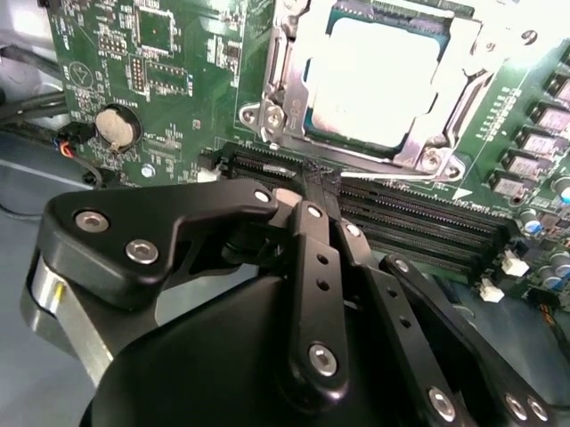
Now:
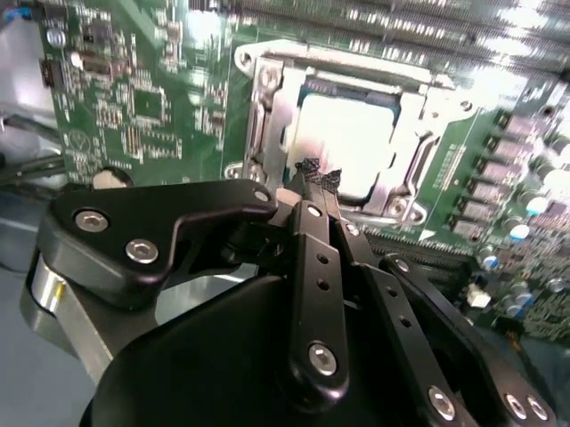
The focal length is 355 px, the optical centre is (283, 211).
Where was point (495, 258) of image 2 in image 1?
[538, 223]
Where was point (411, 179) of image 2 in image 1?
[451, 127]
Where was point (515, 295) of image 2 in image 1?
[555, 266]
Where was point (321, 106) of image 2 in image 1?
[355, 33]
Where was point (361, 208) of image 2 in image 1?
[390, 160]
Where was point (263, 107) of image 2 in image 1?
[285, 34]
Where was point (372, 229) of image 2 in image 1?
[401, 185]
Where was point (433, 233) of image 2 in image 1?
[469, 192]
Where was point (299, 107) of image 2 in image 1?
[328, 34]
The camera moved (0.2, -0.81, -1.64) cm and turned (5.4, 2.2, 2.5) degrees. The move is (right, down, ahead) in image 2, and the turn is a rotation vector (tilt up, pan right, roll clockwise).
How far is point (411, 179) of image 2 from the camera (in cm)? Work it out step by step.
Match in image 1: (451, 127)
Lens distortion: small
Without the rotation = (451, 127) rotated by (-5.4, -2.2, -2.5) degrees = (429, 156)
Disparity in y = 156 − 179 = -23 px
Pixels from centre = 156 − 211 = -55 px
Depth = (focal length × move down − pixels from centre × move ahead) ÷ disparity = (355 × (-0.81) − (-55) × (-1.64)) ÷ (-23) = (-287.55 − 90.2) ÷ (-23) = -377.75 ÷ (-23) = 16.4 cm
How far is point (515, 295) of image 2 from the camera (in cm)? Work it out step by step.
Match in image 1: (555, 266)
Lens distortion: small
Without the rotation = (555, 266) rotated by (-5.4, -2.2, -2.5) degrees = (541, 287)
Disparity in x = 541 − 515 = 26 px
Pixels from centre = 541 − 283 = 258 px
Depth = (focal length × move right − pixels from centre × move ahead) ÷ disparity = (355 × 0.2 − 258 × (-1.64)) ÷ 26 = (71 − (-423.12)) ÷ 26 = 494.12 ÷ 26 = 19.0 cm
